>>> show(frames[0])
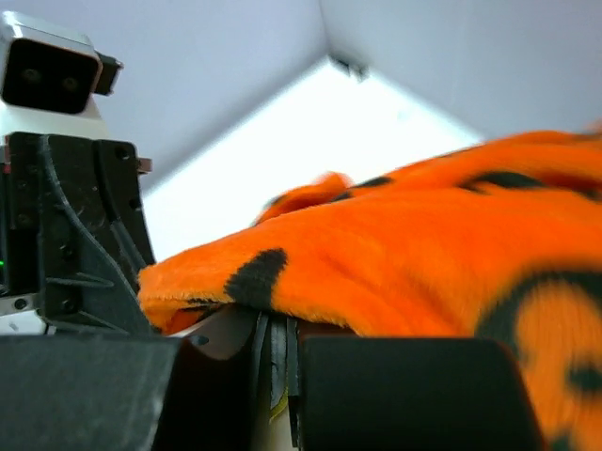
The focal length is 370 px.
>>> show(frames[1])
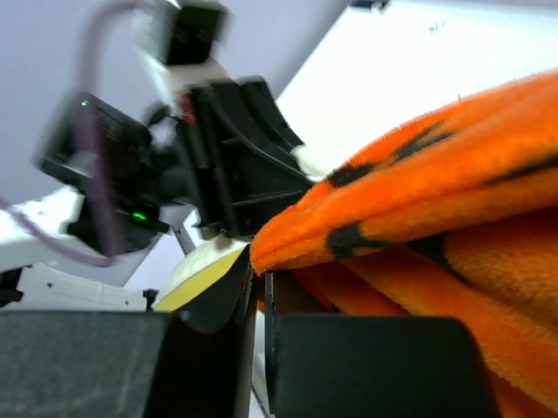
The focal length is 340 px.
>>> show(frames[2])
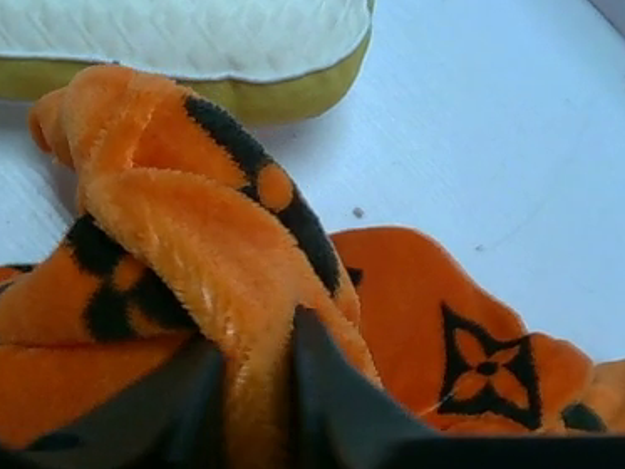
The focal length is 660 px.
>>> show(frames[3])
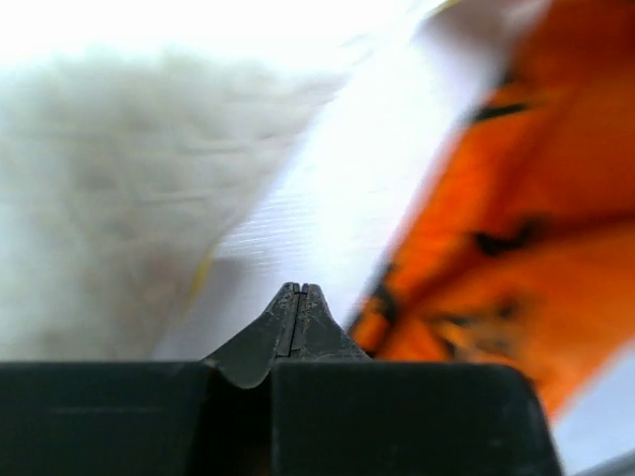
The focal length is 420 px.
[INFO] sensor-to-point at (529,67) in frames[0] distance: 51.3 centimetres
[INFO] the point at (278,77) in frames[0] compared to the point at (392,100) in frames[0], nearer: the point at (392,100) in frames[0]
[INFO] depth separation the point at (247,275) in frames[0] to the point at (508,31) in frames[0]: 40.1 centimetres
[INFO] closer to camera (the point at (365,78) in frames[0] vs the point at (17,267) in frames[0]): the point at (17,267) in frames[0]
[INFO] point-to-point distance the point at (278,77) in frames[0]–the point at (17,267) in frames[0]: 79.7 centimetres
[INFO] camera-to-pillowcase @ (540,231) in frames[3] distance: 20.9 centimetres
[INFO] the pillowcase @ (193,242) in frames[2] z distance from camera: 12.7 centimetres
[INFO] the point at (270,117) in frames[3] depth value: 19.7 centimetres
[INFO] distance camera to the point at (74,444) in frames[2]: 7.2 centimetres
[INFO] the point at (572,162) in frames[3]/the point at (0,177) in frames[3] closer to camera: the point at (0,177) in frames[3]
